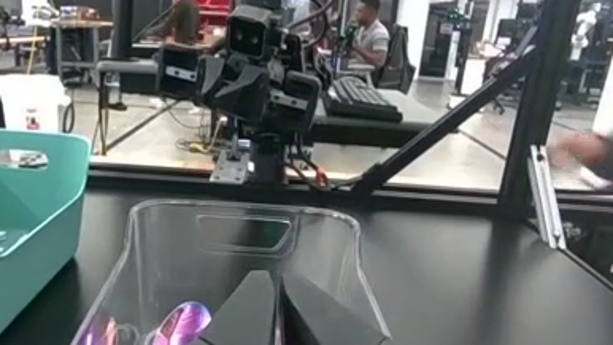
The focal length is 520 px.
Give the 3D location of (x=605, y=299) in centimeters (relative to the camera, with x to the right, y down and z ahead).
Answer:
(29.7, 12.9, 55.6)

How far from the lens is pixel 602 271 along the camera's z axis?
0.807m

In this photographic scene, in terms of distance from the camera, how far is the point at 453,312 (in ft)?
1.617

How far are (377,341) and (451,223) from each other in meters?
0.683

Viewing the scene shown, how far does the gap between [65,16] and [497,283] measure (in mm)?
5228

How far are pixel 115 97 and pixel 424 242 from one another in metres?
0.852

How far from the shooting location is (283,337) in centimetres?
9.3

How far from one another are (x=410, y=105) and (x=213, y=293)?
0.984 meters

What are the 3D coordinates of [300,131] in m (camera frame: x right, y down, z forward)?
(-0.009, -0.046, 0.591)

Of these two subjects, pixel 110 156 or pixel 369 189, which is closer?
pixel 369 189

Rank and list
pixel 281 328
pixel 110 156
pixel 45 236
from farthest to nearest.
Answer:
pixel 110 156 > pixel 45 236 > pixel 281 328

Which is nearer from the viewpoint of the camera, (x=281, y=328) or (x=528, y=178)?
(x=281, y=328)

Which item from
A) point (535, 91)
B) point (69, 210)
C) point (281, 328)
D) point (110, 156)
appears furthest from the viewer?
point (110, 156)

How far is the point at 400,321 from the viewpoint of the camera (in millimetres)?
465

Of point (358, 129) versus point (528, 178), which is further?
point (358, 129)

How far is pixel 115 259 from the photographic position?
51.4cm

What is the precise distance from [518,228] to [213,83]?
45.7 cm

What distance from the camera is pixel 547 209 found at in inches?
28.24

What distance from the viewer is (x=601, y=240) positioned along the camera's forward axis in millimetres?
797

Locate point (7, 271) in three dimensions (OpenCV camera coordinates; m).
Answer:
(-0.224, 0.073, 0.353)

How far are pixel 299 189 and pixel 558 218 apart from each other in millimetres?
338

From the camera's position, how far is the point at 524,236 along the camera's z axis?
711 millimetres

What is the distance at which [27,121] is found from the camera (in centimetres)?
346.1
